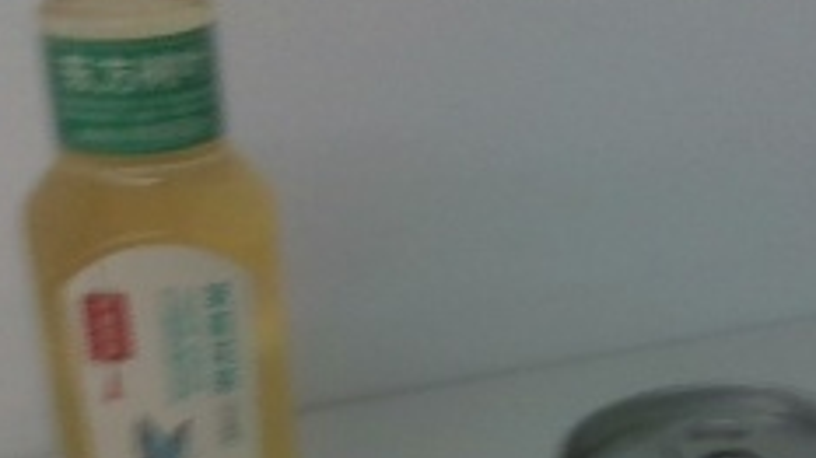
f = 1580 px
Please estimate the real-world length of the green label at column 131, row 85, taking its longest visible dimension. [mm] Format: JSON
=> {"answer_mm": 38}
